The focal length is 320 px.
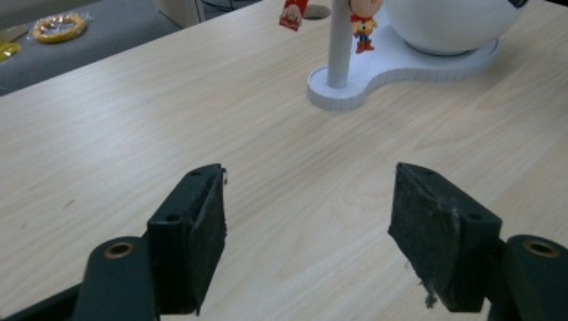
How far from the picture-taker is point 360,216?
231 mm

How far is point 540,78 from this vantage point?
328mm

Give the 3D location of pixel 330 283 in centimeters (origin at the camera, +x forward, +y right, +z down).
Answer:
(20.1, 2.9, 7.7)

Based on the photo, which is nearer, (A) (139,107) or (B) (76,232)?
(B) (76,232)

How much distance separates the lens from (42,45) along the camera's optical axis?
176.0 centimetres

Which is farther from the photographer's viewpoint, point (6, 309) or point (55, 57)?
point (55, 57)

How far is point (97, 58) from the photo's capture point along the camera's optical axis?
1.648 meters

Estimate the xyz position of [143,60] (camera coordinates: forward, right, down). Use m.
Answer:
(0.388, -0.169, -0.121)

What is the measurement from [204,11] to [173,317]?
2.209 m

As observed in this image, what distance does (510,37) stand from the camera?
0.380 meters

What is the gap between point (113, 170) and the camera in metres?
0.271

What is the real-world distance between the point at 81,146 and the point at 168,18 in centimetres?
187.8

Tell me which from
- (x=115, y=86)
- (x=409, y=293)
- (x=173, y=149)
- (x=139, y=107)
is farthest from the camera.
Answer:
(x=115, y=86)

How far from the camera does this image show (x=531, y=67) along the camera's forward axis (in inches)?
13.37

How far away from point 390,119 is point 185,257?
0.862 feet

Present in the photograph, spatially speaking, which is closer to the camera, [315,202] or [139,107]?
[315,202]

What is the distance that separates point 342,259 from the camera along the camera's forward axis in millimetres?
211

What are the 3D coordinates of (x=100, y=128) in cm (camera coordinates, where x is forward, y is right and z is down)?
(30.8, -17.5, -3.0)

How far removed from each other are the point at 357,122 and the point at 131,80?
251 millimetres

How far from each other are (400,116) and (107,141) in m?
0.270

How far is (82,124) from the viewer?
0.313 meters

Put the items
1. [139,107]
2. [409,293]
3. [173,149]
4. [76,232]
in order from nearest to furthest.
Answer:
[409,293] → [76,232] → [173,149] → [139,107]

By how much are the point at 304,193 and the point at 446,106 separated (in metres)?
0.170
